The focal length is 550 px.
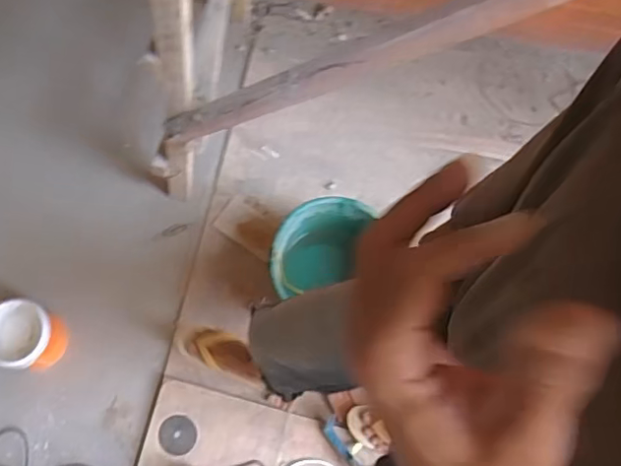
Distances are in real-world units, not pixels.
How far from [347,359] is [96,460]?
0.85 metres

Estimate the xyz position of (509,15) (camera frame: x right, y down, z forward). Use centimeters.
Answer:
(26.4, -29.4, 79.9)

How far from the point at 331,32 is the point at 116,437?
4.244ft

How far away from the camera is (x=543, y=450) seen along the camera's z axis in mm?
192

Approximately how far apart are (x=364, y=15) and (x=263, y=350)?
1185mm

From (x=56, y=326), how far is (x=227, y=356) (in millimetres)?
471

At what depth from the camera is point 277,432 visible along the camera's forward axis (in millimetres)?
1328

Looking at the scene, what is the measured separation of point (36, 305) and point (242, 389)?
1.780ft

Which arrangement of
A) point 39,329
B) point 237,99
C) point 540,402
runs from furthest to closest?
1. point 39,329
2. point 237,99
3. point 540,402

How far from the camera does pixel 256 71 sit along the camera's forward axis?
64.66 inches

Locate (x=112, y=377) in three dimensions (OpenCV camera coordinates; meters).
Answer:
(-0.506, 0.370, 1.355)

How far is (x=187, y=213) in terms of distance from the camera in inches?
58.91

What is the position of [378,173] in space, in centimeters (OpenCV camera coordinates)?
(18.1, -16.2, 156.9)

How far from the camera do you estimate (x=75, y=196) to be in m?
1.42

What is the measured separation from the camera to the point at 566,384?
0.18 metres

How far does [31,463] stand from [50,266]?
486 mm

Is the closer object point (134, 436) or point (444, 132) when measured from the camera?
point (134, 436)

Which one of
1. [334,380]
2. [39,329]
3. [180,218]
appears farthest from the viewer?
[180,218]

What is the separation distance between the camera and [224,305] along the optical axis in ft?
4.49

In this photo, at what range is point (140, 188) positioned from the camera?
148.7 centimetres

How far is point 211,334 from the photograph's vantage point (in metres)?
1.29

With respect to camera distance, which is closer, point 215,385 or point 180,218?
point 215,385

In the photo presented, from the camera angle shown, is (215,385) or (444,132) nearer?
(215,385)
